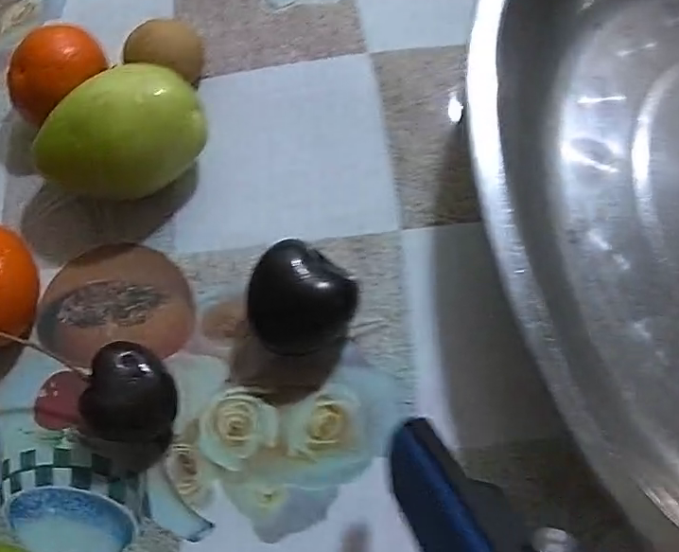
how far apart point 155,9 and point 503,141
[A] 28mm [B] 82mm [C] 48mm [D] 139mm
D
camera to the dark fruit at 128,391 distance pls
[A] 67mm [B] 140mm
B
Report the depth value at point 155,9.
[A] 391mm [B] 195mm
B
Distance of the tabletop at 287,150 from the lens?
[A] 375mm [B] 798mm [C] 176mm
C
